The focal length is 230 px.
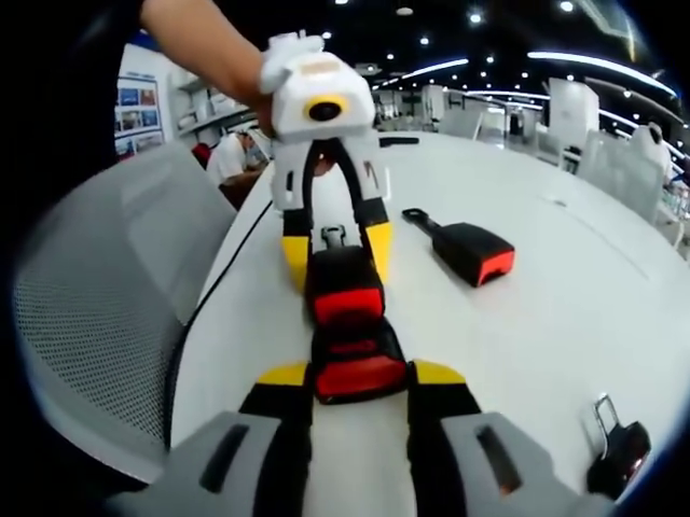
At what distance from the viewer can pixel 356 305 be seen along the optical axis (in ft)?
0.455

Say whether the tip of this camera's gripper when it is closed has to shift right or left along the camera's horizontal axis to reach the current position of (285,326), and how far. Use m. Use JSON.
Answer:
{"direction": "left", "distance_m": 0.054}

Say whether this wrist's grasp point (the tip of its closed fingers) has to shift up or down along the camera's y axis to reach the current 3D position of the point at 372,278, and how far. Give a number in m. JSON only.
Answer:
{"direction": "up", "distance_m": 0.052}

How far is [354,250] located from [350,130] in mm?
96

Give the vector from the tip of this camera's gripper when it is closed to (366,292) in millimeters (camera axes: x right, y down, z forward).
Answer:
(4, -44, 13)

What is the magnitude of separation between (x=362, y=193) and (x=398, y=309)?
3.67 inches

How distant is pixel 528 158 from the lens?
0.705 metres

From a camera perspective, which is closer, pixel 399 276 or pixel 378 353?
pixel 378 353

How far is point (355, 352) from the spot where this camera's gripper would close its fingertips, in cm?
2.5

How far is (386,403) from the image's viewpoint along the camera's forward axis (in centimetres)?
10.7

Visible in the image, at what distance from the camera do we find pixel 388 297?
0.173 meters

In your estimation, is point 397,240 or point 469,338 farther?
point 397,240

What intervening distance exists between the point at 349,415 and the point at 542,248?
264 millimetres

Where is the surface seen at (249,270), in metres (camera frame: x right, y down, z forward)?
(-0.109, 0.007, 0.221)

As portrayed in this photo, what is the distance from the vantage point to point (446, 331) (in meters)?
0.140

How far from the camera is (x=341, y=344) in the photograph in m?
0.113

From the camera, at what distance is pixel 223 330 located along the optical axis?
158 mm

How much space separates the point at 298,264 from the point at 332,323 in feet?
0.207

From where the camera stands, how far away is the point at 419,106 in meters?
4.770

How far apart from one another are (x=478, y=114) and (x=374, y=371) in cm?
163.9

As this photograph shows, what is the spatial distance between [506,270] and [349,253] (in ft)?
0.448

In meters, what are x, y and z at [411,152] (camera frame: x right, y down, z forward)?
(0.194, -0.375, 0.681)

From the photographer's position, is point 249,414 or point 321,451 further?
point 321,451

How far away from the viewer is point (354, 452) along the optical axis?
0.278ft

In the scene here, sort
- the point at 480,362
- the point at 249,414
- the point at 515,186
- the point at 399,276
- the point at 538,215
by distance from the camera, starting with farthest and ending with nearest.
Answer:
the point at 515,186, the point at 538,215, the point at 399,276, the point at 480,362, the point at 249,414

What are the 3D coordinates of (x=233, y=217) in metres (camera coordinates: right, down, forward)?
(-0.217, -0.085, 0.363)

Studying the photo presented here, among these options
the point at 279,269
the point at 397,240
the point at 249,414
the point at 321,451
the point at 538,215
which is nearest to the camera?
the point at 249,414
